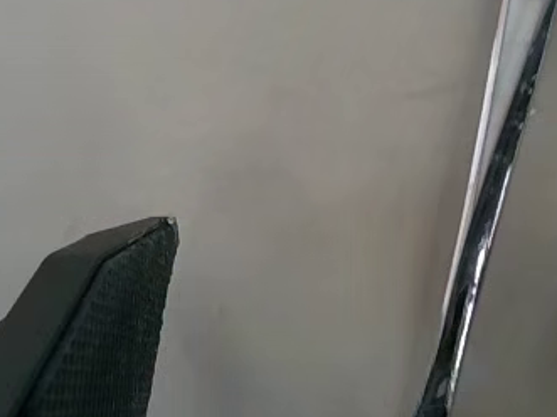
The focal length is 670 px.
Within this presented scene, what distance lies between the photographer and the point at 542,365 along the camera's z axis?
0.314 ft

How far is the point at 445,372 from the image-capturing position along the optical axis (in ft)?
0.33

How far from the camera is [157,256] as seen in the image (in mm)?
96

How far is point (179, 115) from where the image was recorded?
0.401 ft

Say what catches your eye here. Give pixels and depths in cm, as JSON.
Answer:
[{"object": "spoon", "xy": [498, 138], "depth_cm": 10.4}]

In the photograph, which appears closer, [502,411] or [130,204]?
[502,411]

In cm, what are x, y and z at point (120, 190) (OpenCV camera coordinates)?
(-2.8, -0.3, 12.1)

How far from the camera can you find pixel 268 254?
111 mm

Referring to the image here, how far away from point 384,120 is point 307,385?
0.04 meters

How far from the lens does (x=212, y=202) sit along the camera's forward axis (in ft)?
0.38

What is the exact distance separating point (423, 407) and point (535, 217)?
3.4 centimetres

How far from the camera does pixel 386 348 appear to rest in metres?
0.10

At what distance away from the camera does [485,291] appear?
10.0cm

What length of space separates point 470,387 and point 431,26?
0.06 m

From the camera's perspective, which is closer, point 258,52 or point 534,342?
point 534,342

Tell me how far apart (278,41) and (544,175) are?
0.05 metres

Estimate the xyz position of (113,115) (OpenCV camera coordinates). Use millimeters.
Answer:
(-30, -17, 126)
